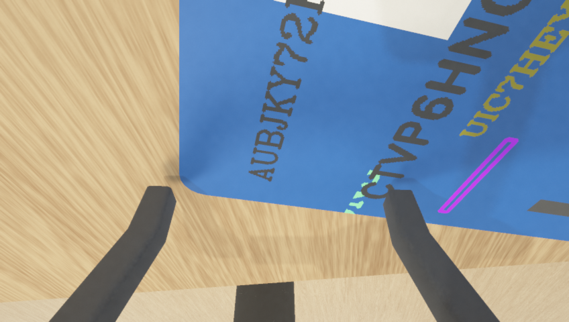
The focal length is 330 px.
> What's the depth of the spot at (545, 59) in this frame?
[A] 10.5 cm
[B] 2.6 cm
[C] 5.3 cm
[A]
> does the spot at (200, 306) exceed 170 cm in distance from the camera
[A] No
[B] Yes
[B]
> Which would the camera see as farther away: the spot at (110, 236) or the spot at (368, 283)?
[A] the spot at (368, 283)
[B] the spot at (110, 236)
[A]
